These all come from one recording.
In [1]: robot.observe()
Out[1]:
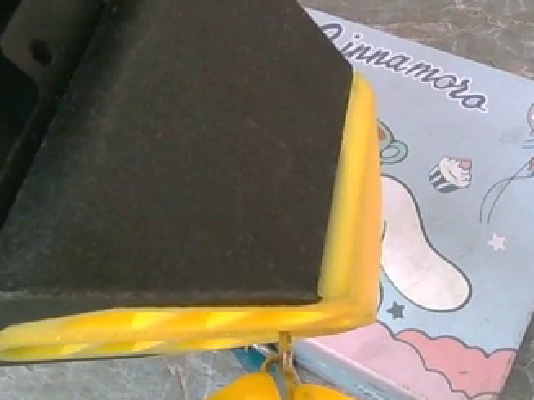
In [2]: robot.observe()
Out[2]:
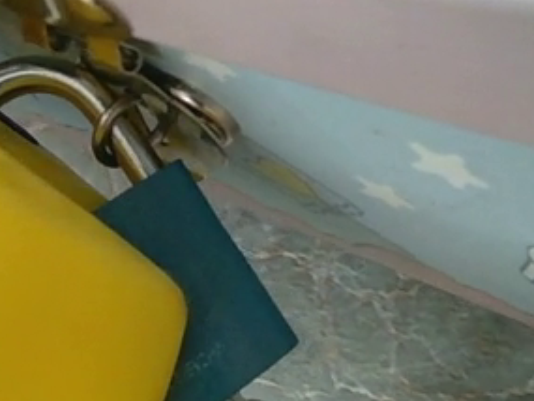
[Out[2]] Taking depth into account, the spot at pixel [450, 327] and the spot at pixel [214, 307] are 7.3 cm apart.
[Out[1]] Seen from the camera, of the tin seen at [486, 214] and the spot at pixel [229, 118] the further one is the tin seen at [486, 214].
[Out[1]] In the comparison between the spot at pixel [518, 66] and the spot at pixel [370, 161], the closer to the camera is the spot at pixel [370, 161].
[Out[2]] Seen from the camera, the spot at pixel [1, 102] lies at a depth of 8.2 cm.
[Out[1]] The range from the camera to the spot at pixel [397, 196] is 22.8 cm.
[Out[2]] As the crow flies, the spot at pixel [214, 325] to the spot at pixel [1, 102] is 3.5 cm.
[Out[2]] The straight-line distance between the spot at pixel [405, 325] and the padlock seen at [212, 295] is 7.3 cm.
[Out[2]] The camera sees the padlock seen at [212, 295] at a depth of 7.6 cm.
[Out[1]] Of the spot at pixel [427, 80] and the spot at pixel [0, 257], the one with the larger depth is the spot at pixel [427, 80].
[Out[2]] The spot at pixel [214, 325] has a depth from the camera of 7.6 cm.
